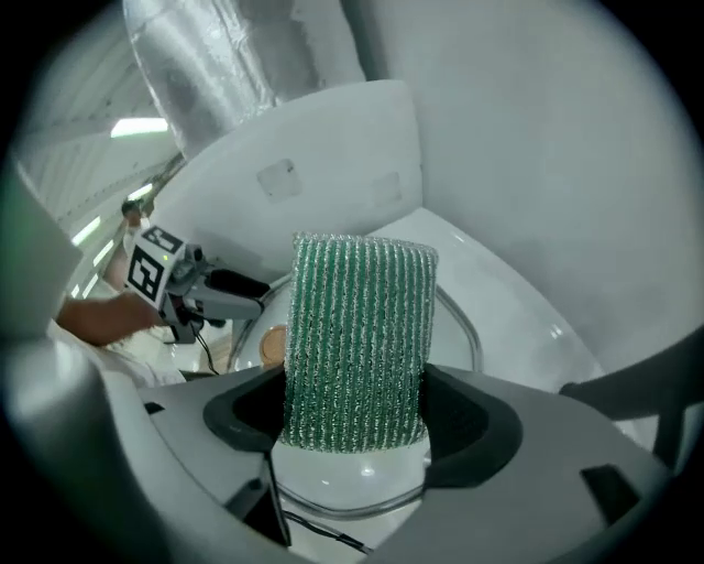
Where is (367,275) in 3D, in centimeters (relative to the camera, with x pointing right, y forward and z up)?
(0.7, 8.4, 0.3)

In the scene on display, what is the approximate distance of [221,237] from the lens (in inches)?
9.65

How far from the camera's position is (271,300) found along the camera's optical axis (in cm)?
25.6

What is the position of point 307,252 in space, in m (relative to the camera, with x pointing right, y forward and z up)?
(-0.024, 0.084, 0.015)

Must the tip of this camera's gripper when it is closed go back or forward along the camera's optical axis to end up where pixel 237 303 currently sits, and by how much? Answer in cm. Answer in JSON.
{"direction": "forward", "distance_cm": 7.7}

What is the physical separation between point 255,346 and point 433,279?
25.0 cm

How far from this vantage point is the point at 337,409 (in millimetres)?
70

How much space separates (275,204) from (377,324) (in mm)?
264

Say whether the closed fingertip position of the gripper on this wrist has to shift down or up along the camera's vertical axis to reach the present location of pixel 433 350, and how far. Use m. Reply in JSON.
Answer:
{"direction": "down", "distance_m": 0.023}

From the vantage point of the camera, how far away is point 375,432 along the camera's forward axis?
0.07 meters

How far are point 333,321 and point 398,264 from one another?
0.143 ft

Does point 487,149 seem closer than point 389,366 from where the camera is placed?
No

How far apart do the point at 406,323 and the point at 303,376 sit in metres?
0.06

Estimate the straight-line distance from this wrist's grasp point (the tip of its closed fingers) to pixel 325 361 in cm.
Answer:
3.6

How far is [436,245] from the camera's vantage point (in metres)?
0.23

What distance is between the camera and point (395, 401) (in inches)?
2.84

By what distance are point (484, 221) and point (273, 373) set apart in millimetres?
314

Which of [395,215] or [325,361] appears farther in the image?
[395,215]

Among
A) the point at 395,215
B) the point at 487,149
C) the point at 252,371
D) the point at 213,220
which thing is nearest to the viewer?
the point at 252,371

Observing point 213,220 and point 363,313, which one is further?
point 213,220

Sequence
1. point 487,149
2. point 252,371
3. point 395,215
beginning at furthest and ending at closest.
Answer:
1. point 395,215
2. point 487,149
3. point 252,371

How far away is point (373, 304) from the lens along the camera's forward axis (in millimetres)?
81

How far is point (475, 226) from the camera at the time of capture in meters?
0.23

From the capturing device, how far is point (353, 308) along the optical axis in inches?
3.17

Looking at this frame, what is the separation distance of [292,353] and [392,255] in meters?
0.07

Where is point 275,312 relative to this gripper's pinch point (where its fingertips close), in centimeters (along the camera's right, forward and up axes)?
(-11.7, 13.9, 0.4)

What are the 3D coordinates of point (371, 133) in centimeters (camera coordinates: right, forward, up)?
(2.7, 21.5, 23.7)
